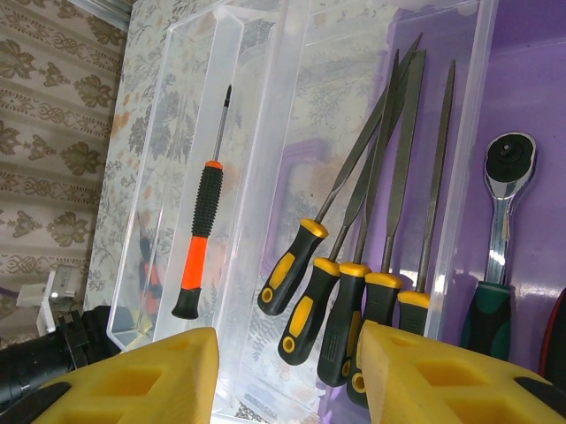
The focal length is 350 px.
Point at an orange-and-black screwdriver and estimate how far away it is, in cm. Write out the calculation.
Position in the image: (186, 309)
Edges: (196, 200), (217, 203)
Size in the image = √((217 - 196)² + (203 - 200)²) = 21 px
Actual size ≈ 1.3 cm
Depth = focal length × actual size / size in the image = 350 × 1.3 / 21 = 21.7 cm
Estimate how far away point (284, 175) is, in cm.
32.9
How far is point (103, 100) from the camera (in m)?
0.709
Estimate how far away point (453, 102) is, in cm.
16.3
